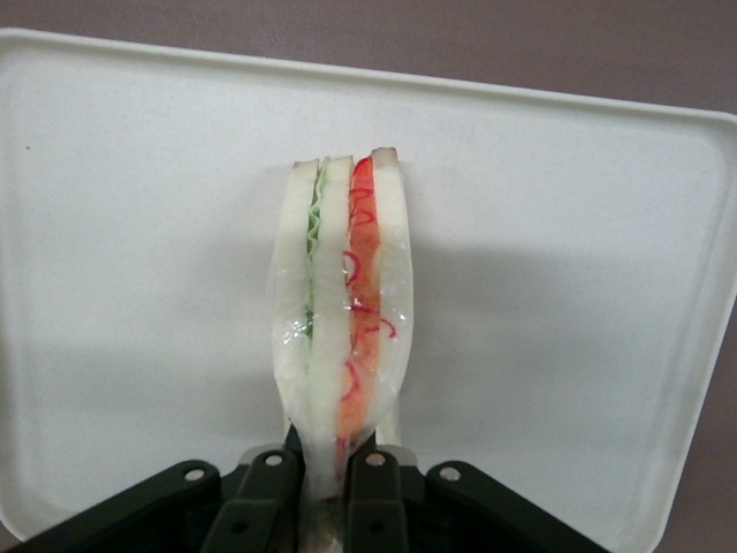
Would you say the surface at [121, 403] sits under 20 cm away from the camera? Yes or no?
No
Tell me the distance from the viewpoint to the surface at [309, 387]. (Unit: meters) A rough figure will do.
About 0.14 m
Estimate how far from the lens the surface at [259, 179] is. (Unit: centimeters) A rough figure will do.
About 21 cm
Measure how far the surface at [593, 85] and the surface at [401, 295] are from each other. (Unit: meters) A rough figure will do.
About 0.15 m
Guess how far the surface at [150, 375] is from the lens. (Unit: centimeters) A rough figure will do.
About 24 cm
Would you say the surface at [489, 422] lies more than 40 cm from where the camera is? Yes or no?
No
